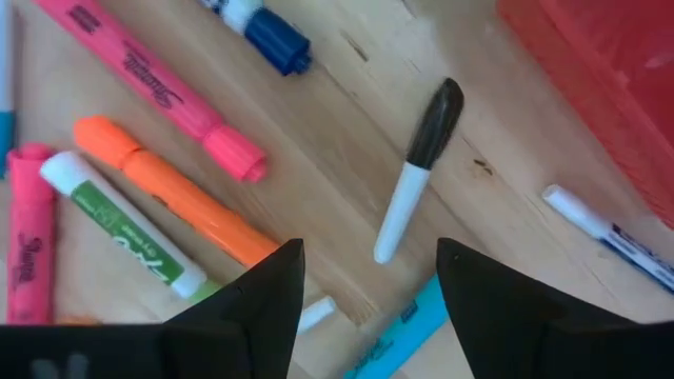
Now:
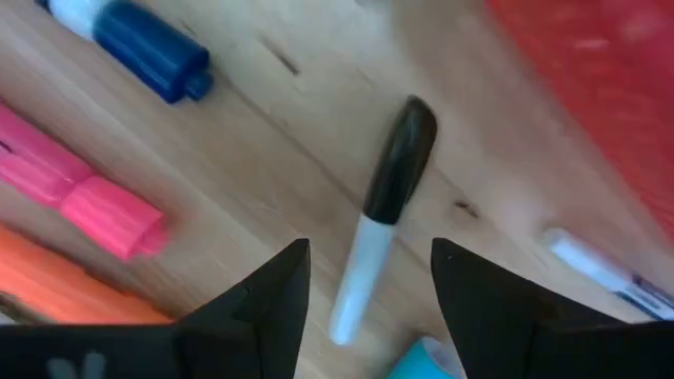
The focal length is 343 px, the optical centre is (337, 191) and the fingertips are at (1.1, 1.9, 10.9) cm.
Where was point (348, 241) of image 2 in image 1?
[392, 185]
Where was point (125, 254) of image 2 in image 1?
[241, 177]
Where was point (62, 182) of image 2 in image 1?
[205, 125]
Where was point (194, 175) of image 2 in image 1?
[287, 127]
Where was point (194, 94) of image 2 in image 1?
[299, 69]
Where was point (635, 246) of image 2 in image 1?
[616, 203]
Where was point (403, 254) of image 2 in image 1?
[434, 198]
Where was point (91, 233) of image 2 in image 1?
[220, 160]
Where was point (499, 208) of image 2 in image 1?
[509, 167]
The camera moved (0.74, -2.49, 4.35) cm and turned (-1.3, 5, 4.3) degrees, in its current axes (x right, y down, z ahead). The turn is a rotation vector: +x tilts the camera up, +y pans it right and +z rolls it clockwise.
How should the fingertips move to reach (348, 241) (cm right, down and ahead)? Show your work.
Match in image 1: (392, 185)
Lens distortion: small
Corrected for the turn = (392, 185) rotated by (1.3, -5, -4.3) degrees = (361, 174)
Parallax in y = 174 - 241 = -67 px
Pixels from centre = 174 - 191 = -17 px
Depth = (focal length * move down - pixels from centre * move ahead) / parallax = (343 * (-2.49) - (-17) * 4.35) / (-67) = (-854.07 - (-73.95)) / (-67) = -780.12 / (-67) = 11.6 cm
Right of the camera = (x - centre x) * depth / focal length = (348 - 337) * 11.6 / 343 = 0.4 cm
Down from the camera = (y - centre y) * depth / focal length = (241 - 191) * 11.6 / 343 = 1.7 cm
From the fingertips = (right, down, depth) - fingertips = (0.4, 1.7, 11.6) - (1.1, 1.9, 10.9) = (-0.7, -0.2, 0.7) cm
Would the fingertips close on that exact spot? maybe
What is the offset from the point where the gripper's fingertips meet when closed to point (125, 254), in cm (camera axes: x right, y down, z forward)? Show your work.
Match in image 1: (241, 177)
Lens distortion: small
Corrected for the turn = (241, 177) rotated by (1.3, -5, -4.3) degrees = (207, 177)
Parallax in x = 207 - 125 = 82 px
Pixels from centre = 207 - 337 = -130 px
Depth = (focal length * move right - pixels from centre * move ahead) / parallax = (343 * 0.74 - (-130) * 4.35) / 82 = (253.82 - (-565.5)) / 82 = 819.32 / 82 = 10.0 cm
Right of the camera = (x - centre x) * depth / focal length = (125 - 337) * 10.0 / 343 = -6.2 cm
Down from the camera = (y - centre y) * depth / focal length = (254 - 191) * 10.0 / 343 = 1.8 cm
From the fingertips = (right, down, depth) - fingertips = (-6.2, 1.8, 10.0) - (1.1, 1.9, 10.9) = (-7.3, -0.1, -0.9) cm
Would the fingertips close on that exact spot? no
